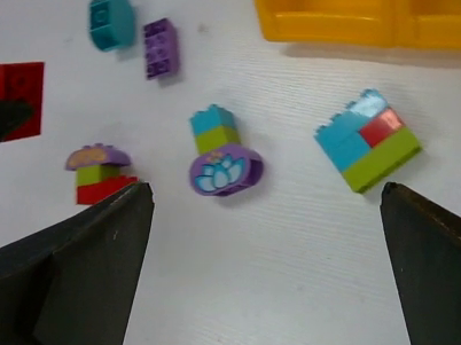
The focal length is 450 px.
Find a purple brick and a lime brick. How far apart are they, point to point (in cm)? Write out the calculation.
Purple brick: at (159, 33), depth: about 47.0 cm
Lime brick: at (401, 144), depth: about 34.6 cm
Offset in the image plane: about 24.1 cm
Depth offset = 47.0 - 34.6 = 12.4 cm
Straight-line distance = sqrt(offset in the image plane^2 + depth offset^2) = sqrt(24.1^2 + 12.4^2) = 27.1 cm
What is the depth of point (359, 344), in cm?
36.1
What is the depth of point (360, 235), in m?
0.376
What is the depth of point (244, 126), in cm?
43.7
